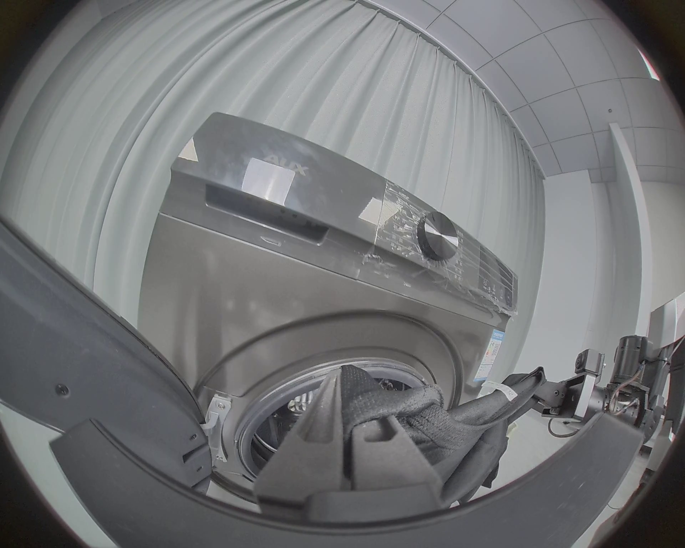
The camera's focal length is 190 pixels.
1. camera to the surface at (325, 255) longer than camera to the surface at (444, 356)?
no
2. Of the surface at (505, 213) and the surface at (362, 361), which lies nearer to the camera?
the surface at (362, 361)
3. Compute the depth of the surface at (262, 396) in camera coordinates.
around 181mm
4. Of the surface at (451, 236) and the surface at (489, 158), which has the smaller depth?
the surface at (451, 236)
